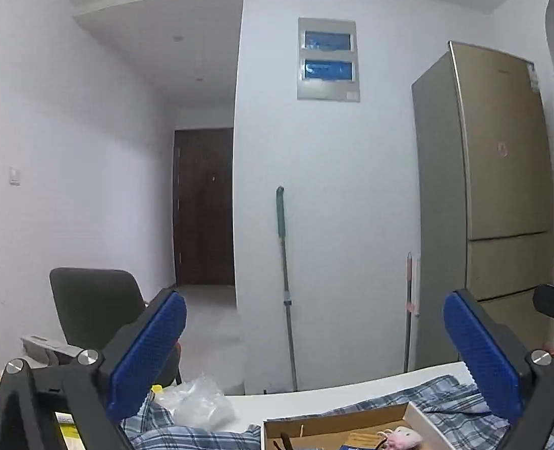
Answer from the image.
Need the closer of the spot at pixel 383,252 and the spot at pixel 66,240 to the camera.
spot at pixel 383,252
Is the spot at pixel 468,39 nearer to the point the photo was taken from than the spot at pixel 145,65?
Yes
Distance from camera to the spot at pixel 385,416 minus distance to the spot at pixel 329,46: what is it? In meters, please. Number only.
-1.0
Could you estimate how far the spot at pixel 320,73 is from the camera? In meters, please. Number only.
1.4
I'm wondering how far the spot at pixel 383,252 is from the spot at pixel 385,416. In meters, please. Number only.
1.1
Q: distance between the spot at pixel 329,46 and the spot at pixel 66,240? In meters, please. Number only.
2.1
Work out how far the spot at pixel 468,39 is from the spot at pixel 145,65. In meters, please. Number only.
2.8
